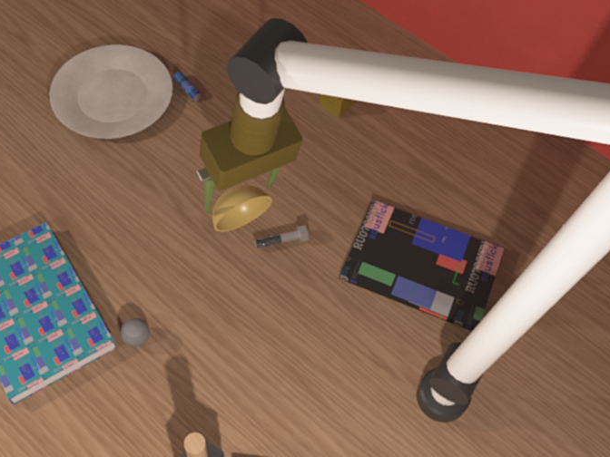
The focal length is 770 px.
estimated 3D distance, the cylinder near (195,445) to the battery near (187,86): 27.9 inches
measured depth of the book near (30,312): 44.8 inches
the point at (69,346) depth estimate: 43.9 inches
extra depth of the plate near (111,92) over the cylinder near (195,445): 18.4 inches
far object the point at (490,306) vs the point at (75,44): The point at (75,44)
